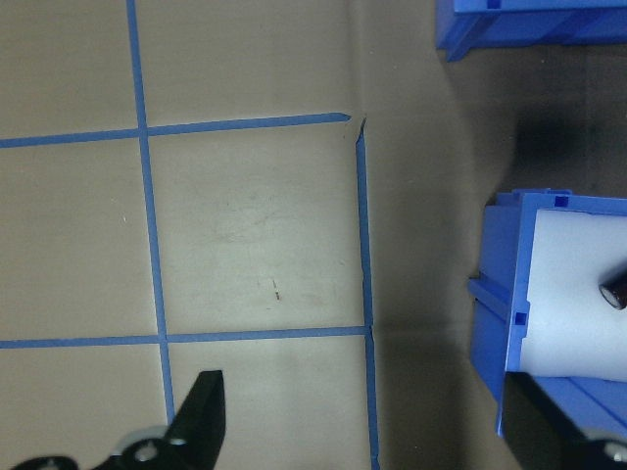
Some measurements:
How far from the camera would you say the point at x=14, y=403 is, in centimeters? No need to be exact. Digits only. 55
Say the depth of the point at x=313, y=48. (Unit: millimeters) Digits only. 482
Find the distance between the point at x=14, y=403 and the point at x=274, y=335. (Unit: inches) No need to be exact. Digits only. 13
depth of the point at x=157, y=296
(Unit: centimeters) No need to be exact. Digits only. 52
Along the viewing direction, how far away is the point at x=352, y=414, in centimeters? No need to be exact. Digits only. 52
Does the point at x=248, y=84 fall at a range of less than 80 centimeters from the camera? yes
